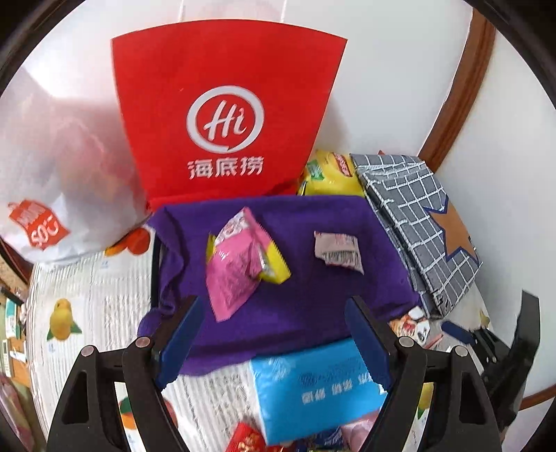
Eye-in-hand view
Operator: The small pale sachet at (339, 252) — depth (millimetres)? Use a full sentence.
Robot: In this image, the depth of the small pale sachet at (339, 252) is roughly 288 millimetres.
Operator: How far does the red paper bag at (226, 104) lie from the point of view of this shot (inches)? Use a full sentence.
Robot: From the viewpoint of this photo, the red paper bag at (226, 104) is 7.3 inches away.
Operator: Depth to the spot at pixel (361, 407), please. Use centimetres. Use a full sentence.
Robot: In this image, the depth of the spot at pixel (361, 407) is roughly 14.6 centimetres.
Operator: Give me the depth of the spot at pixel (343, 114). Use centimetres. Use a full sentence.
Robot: The camera is separated from the spot at pixel (343, 114) by 35.6 centimetres.
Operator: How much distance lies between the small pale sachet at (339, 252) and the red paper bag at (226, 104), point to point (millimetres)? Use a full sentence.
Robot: Going straight from the small pale sachet at (339, 252) to the red paper bag at (226, 104) covers 234 millimetres.
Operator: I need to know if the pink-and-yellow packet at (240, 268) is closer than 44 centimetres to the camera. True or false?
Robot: true
